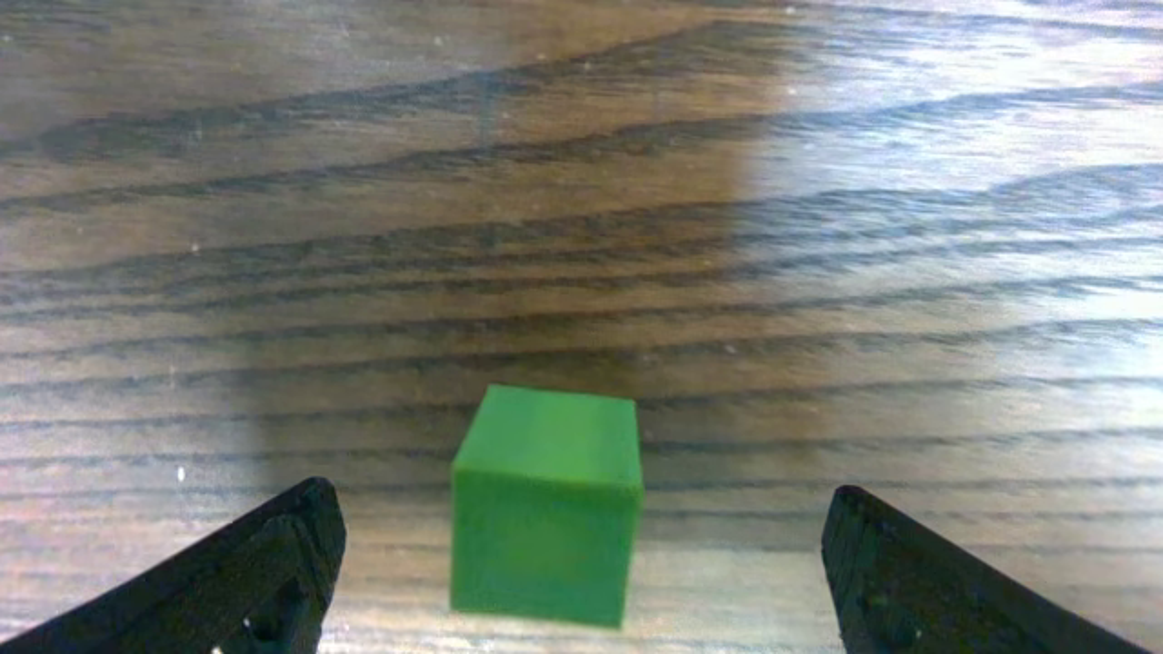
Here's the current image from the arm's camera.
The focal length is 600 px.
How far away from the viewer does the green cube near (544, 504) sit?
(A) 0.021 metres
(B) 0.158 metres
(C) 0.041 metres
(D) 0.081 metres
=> (D) 0.081 metres
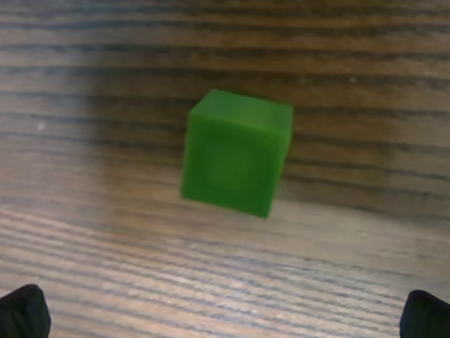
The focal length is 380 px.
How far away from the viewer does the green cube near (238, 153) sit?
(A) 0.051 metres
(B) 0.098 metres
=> (B) 0.098 metres
